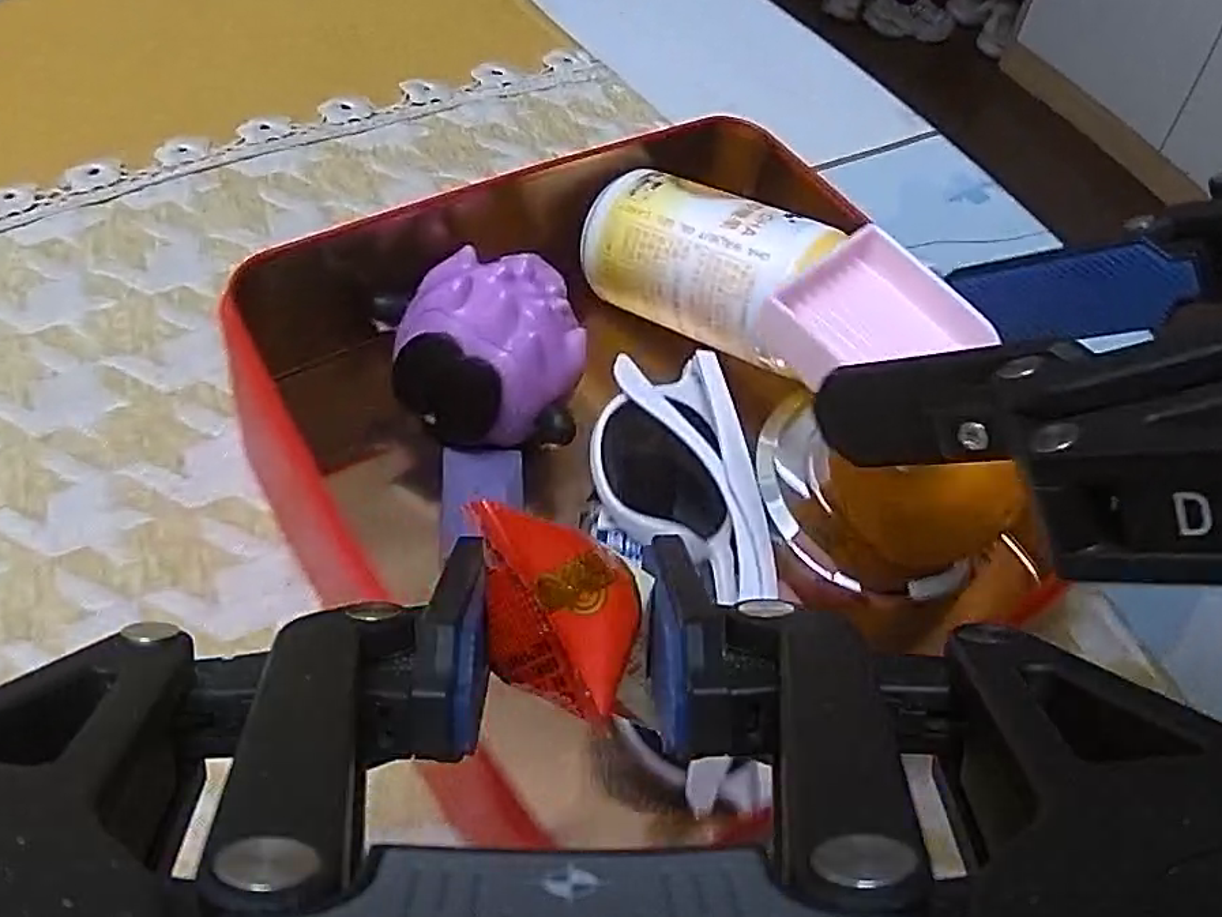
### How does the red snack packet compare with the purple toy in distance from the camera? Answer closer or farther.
closer

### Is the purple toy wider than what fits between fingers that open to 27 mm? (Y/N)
Y

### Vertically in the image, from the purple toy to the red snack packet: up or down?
down

